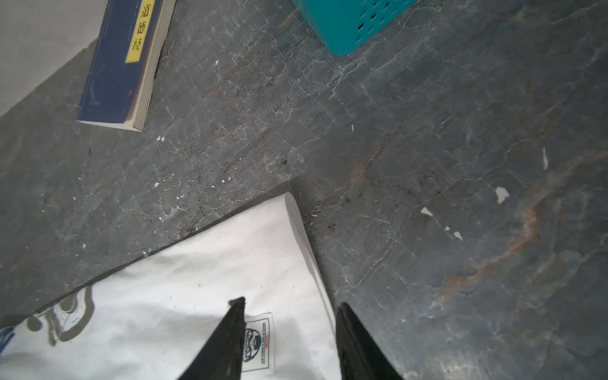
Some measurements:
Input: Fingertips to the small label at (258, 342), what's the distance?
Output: approximately 12.2 cm
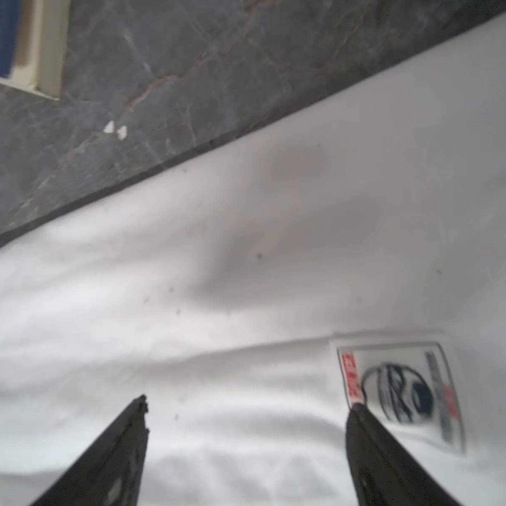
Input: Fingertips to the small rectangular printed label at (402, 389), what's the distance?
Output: approximately 6.3 cm
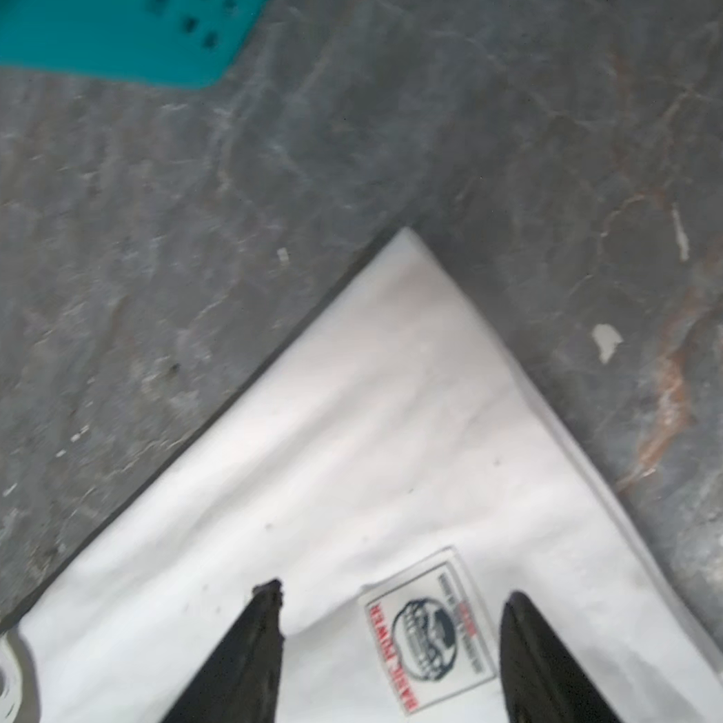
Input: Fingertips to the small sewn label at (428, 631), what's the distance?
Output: approximately 8.6 cm
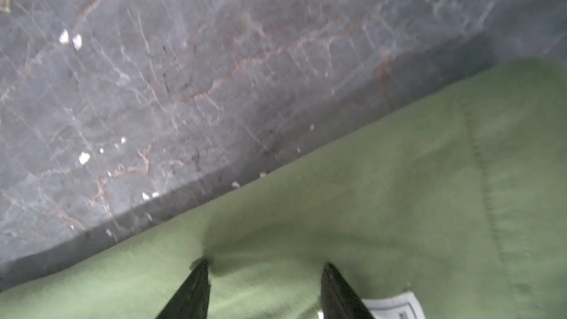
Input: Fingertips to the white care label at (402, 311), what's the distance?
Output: approximately 5.9 cm
